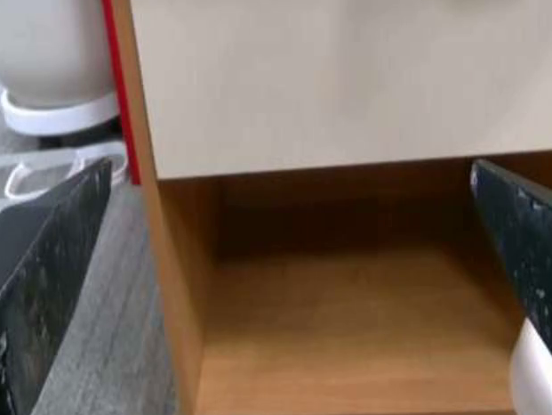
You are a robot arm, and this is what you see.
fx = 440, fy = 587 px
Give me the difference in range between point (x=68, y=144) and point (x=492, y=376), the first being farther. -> by 0.520m
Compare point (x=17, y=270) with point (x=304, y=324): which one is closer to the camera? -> Looks like point (x=17, y=270).
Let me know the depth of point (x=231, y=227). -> The depth is 0.645m.
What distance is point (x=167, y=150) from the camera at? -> Around 0.311m.
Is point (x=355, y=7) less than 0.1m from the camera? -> No
